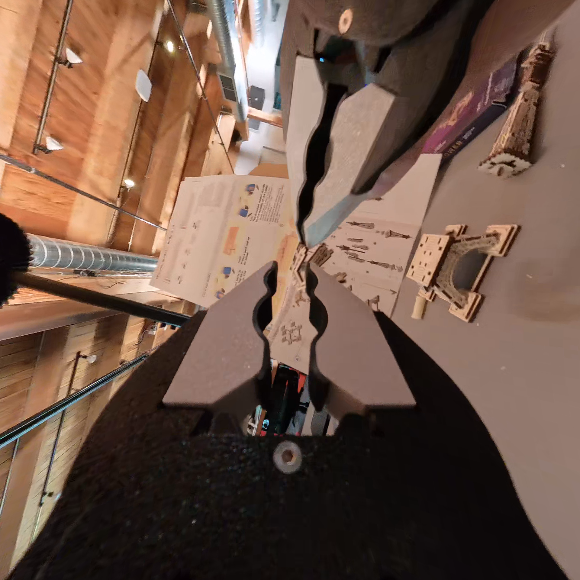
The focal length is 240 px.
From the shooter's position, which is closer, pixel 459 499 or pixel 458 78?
pixel 459 499

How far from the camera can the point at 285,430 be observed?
2032 mm

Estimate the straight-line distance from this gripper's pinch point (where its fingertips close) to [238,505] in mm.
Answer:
122

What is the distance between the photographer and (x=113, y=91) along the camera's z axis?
2.880 m

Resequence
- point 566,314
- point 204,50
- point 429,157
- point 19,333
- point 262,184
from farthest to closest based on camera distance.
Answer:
point 204,50 → point 19,333 → point 262,184 → point 429,157 → point 566,314

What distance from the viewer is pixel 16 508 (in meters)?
3.034

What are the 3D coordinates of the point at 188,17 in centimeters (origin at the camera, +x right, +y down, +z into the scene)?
(-163.3, -441.1, 393.2)

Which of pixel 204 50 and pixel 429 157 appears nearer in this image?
pixel 429 157

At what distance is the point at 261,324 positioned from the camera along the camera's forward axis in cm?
10.1

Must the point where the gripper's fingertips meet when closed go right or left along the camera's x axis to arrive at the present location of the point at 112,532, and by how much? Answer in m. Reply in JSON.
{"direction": "left", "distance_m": 0.029}

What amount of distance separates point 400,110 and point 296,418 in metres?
2.261

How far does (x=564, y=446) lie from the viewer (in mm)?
129

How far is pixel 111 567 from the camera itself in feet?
0.122

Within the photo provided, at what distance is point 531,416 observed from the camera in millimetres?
148

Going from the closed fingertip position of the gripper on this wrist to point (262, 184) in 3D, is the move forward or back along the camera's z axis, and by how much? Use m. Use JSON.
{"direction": "forward", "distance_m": 0.334}

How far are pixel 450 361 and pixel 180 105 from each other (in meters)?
5.413

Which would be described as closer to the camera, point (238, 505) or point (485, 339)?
point (238, 505)

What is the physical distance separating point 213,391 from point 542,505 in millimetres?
193

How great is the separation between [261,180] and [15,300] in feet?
8.767

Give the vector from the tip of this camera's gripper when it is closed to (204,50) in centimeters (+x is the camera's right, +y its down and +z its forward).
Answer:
(-148.2, -410.8, 404.3)

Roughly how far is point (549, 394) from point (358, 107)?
189 millimetres

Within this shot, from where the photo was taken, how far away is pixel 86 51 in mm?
2588

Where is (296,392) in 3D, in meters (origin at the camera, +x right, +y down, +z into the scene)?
(0.058, 0.882, 2.087)

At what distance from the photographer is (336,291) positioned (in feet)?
0.355

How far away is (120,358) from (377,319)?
525.6 centimetres

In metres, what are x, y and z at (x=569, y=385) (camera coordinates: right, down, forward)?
(0.154, 0.052, 0.134)

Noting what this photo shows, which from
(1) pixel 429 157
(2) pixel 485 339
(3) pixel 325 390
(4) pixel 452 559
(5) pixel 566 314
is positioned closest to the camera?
(4) pixel 452 559
